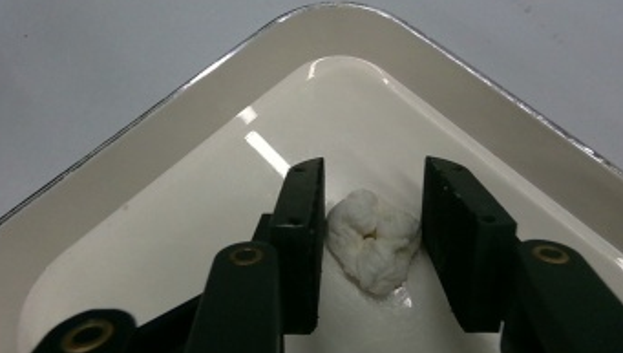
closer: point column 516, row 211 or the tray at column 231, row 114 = point column 516, row 211
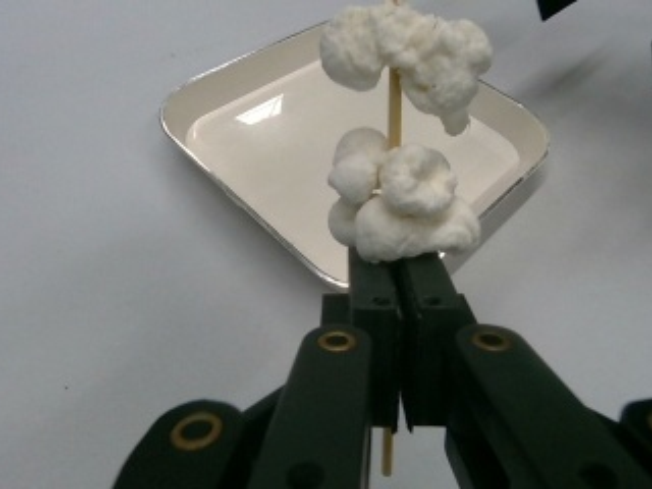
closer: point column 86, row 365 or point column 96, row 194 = point column 86, row 365
